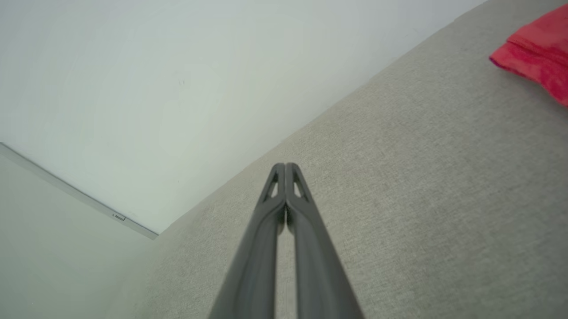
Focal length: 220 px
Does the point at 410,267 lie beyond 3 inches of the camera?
yes
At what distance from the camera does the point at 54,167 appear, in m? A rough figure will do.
about 0.78 metres
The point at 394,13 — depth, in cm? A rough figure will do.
about 50 centimetres
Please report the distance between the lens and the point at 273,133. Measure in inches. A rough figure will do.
about 27 inches
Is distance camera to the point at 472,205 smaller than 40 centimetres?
yes
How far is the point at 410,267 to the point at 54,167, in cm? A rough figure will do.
about 114 centimetres
